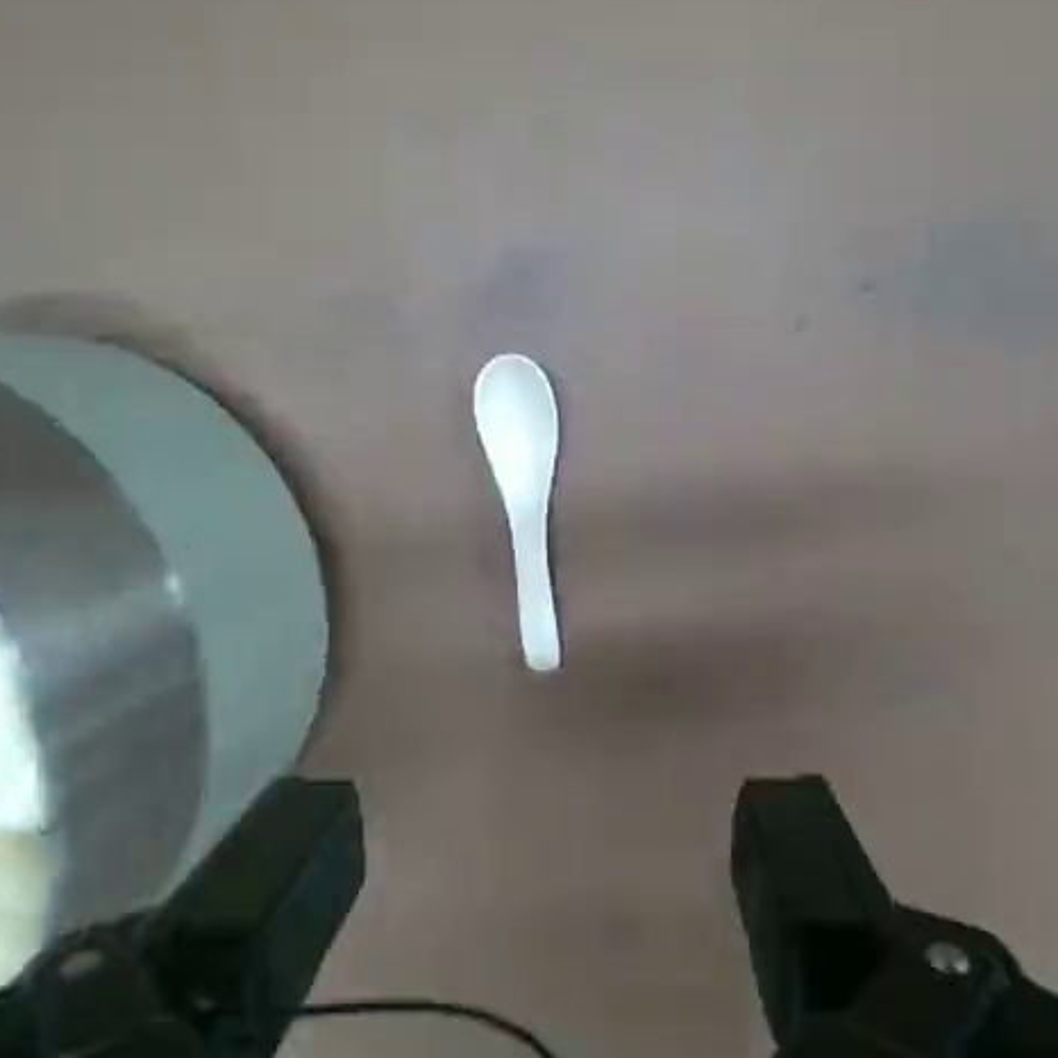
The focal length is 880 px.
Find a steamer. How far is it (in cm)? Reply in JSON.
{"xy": [219, 559], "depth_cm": 30.9}
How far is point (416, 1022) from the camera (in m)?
0.444
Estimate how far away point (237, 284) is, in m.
0.391
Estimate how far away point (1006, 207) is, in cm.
38.3
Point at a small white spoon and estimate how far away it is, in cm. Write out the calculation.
Location: (523, 502)
Edge pixels: (505, 356), (558, 621)
Span in pixels = √((558 - 505)² + (621 - 356)²) = 270 px
Real span ≈ 12.4 cm
Depth = focal length · real span / span in pixels = 880 · 12.4 / 270 = 40.4 cm
